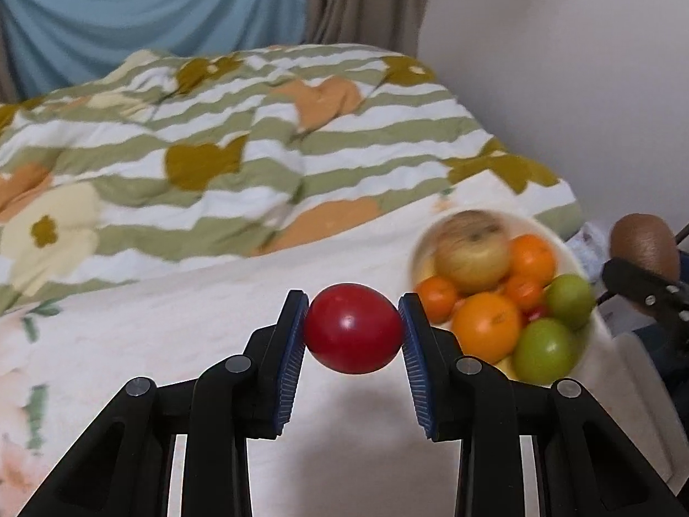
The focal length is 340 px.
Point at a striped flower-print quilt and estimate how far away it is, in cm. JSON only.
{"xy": [163, 141], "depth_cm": 62.0}
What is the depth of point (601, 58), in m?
0.575
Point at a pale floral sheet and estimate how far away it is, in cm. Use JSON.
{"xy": [181, 318], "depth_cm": 25.7}
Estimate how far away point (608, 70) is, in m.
0.570
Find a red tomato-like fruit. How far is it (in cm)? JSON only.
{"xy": [354, 329], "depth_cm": 9.9}
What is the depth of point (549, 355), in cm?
20.9
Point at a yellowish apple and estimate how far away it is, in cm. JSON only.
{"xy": [473, 251], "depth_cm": 25.9}
